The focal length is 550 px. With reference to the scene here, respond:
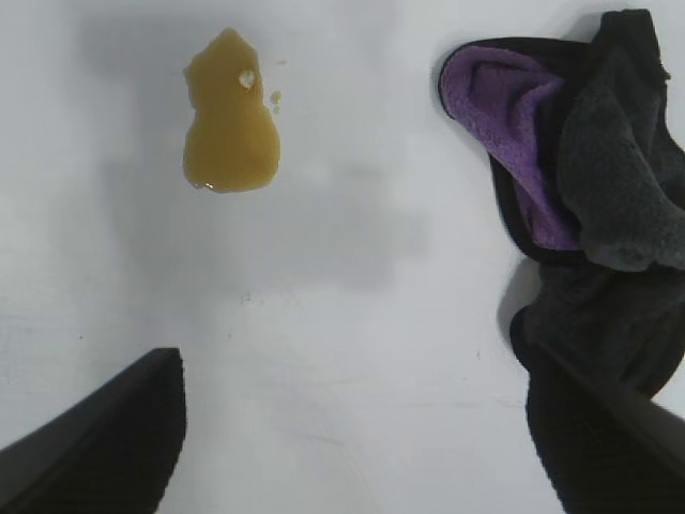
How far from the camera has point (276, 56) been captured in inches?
10.67

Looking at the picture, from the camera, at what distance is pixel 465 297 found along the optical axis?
0.257 m

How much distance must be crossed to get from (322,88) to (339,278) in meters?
0.093

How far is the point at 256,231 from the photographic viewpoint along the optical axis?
27.9 cm

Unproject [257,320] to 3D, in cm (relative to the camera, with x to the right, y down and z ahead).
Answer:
(-4.5, 3.9, 28.1)

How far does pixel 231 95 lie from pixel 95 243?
111mm

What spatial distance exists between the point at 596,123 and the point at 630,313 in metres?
0.076

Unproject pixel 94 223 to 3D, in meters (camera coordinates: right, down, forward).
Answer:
(-0.136, -0.012, 0.299)

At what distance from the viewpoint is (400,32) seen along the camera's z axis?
0.256 meters

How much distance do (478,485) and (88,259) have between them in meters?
0.232

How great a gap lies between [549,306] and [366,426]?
4.15 inches

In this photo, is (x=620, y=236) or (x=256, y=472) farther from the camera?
(x=256, y=472)

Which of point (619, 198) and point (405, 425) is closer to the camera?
point (619, 198)

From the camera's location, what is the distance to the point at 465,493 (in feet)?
0.857

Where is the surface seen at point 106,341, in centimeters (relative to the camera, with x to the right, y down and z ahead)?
(-13.0, 5.2, 30.1)

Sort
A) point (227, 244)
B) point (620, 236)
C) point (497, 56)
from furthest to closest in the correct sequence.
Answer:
point (227, 244)
point (497, 56)
point (620, 236)

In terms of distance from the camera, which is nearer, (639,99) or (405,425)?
(639,99)

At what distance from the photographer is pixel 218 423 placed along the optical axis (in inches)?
11.34

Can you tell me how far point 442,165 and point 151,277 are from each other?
0.533 ft

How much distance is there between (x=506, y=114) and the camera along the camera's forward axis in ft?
0.743

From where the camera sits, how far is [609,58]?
8.34 inches

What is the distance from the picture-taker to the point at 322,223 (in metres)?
0.271

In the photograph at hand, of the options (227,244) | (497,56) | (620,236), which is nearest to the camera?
(620,236)
